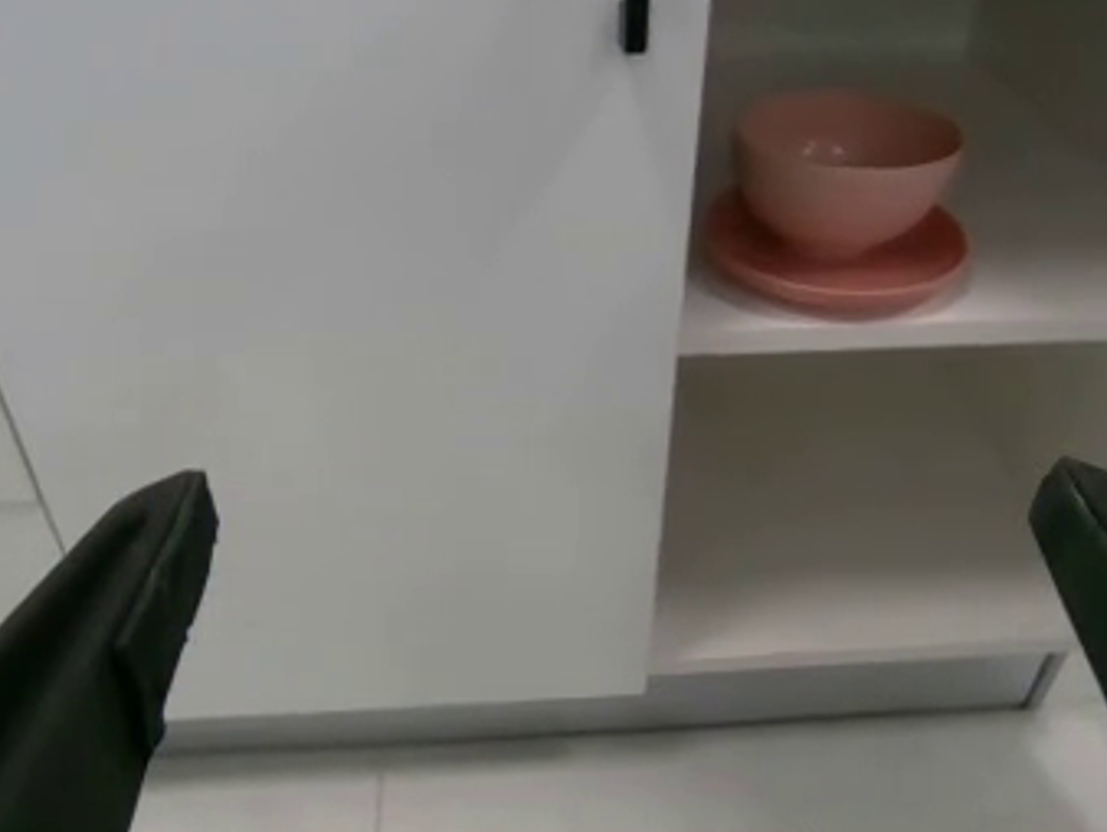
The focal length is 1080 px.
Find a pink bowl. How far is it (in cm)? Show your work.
Location: (833, 198)
Edge pixels: (738, 173), (951, 173)
Apparent size = 951 - 738 = 213 px
Physical size ≈ 12.7 cm
Distance from the camera = focal length * physical size / apparent size = 1080 * 12.7 / 213 = 64.4 cm
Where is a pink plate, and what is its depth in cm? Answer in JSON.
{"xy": [905, 273], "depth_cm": 67.2}
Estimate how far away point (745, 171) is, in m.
0.685
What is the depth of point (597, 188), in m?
0.563
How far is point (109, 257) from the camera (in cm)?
56.2
